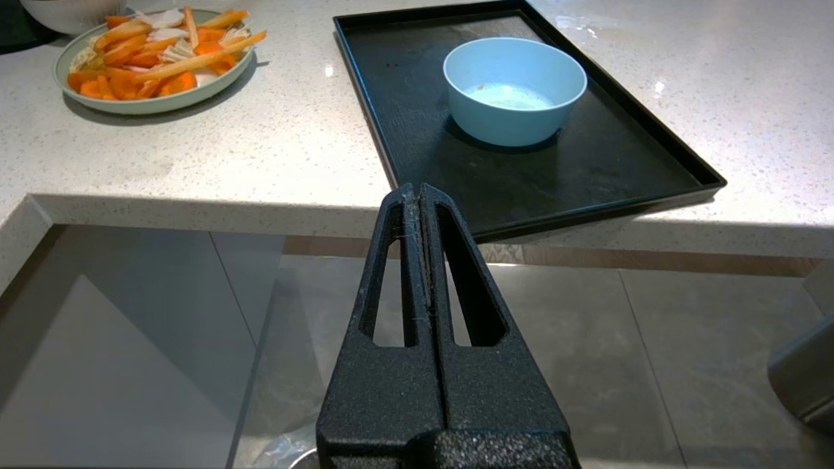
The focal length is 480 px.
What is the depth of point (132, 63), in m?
0.452
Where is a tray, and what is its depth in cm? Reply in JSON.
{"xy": [613, 169], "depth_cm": 38.9}
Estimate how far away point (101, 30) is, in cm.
51.2
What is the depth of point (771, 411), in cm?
108.0
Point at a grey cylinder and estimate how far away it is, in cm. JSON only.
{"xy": [803, 369], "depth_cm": 104.0}
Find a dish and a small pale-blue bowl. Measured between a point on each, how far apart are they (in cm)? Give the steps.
Dish: at (147, 71), depth ~ 45.2 cm
Small pale-blue bowl: at (516, 79), depth ~ 45.5 cm
Difference across the image ~ 35.5 cm
Depth difference = 45.5 - 45.2 = 0.3 cm
Total distance = sqrt(difference across the image**2 + depth difference**2) = sqrt(35.5**2 + 0.3**2) = 35.5 cm
